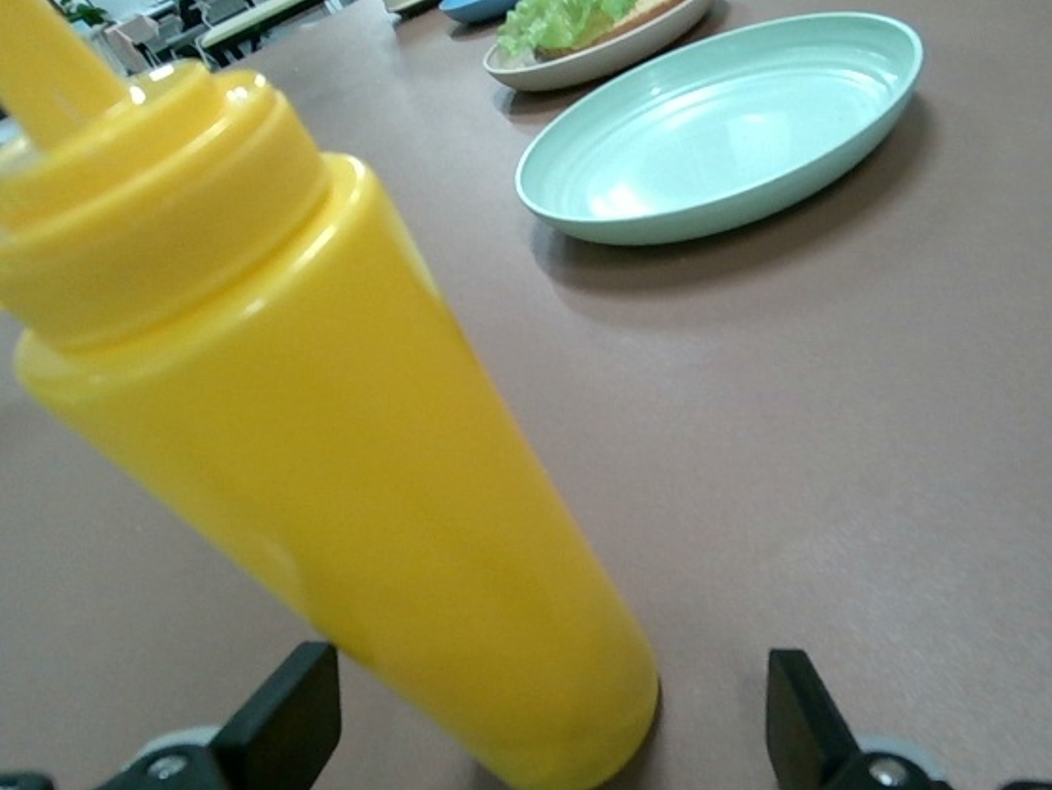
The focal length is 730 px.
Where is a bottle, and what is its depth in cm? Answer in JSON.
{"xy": [321, 472], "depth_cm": 8.5}
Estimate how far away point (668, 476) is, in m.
0.222
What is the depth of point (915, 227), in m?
0.268
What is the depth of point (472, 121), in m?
0.570
